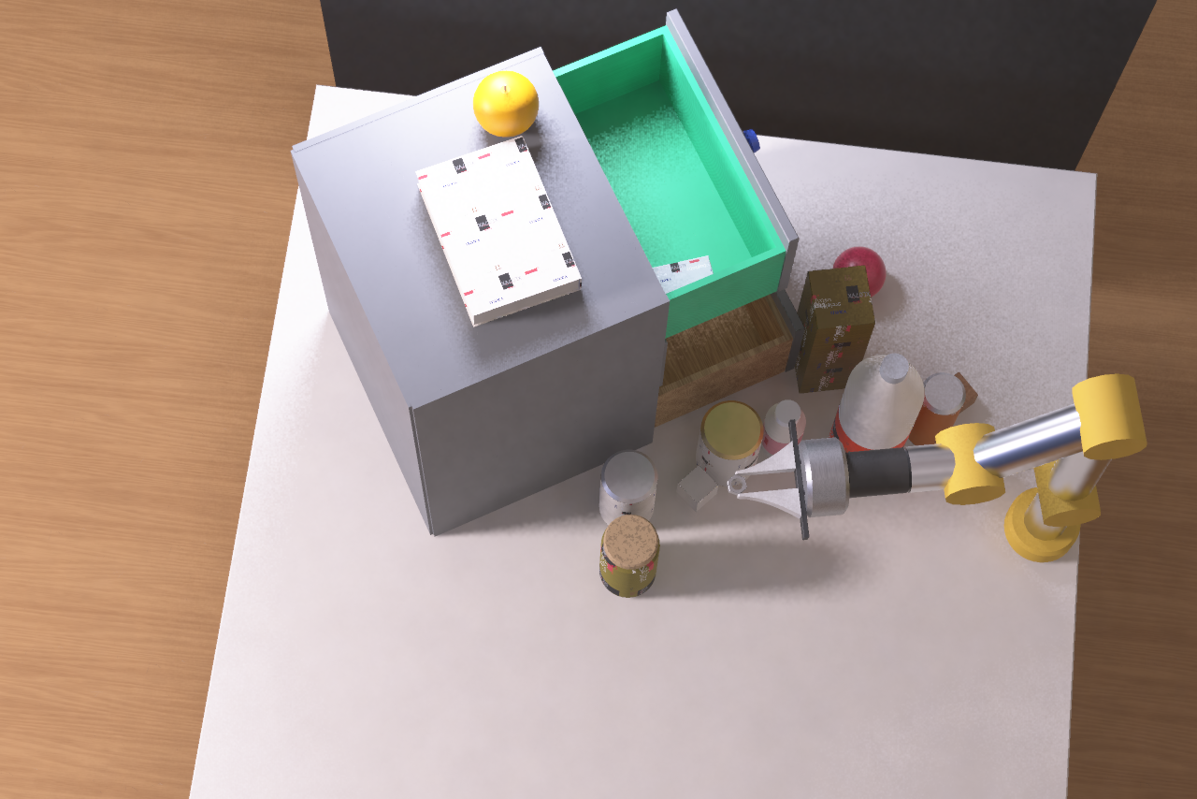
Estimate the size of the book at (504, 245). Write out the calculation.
Physical size ≈ 17.9 cm
Opposite edges: (468, 153), (529, 307)
Apparent size = sqrt((529 - 468)^2 + (307 - 153)^2) = 166 px
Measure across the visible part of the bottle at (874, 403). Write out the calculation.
Physical size ≈ 8.4 cm
Opposite edges: (844, 393), (916, 417)
Apparent size = sqrt((916 - 844)^2 + (417 - 393)^2) = 76 px
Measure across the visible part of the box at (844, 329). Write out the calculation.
Physical size ≈ 7.6 cm
Opposite edges: (805, 328), (872, 330)
Apparent size = sqrt((872 - 805)^2 + (330 - 328)^2) = 67 px
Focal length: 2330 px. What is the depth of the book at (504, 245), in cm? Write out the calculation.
Depth = focal length * physical size / apparent size = 2330 * 17.9 / 166 = 251.2 cm
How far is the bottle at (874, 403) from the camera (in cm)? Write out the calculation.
Depth = focal length * physical size / apparent size = 2330 * 8.4 / 76 = 257.5 cm
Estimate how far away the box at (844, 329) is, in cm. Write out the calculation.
Depth = focal length * physical size / apparent size = 2330 * 7.6 / 67 = 264.3 cm
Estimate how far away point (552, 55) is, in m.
3.08
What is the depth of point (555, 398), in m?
2.53
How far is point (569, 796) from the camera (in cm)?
269.1
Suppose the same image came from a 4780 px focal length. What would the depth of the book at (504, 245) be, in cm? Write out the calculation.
Depth = focal length * physical size / apparent size = 4780 * 17.9 / 166 = 515.4 cm
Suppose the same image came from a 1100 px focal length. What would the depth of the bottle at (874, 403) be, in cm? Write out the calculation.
Depth = focal length * physical size / apparent size = 1100 * 8.4 / 76 = 121.6 cm
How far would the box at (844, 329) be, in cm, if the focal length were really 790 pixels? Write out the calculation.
Depth = focal length * physical size / apparent size = 790 * 7.6 / 67 = 89.6 cm
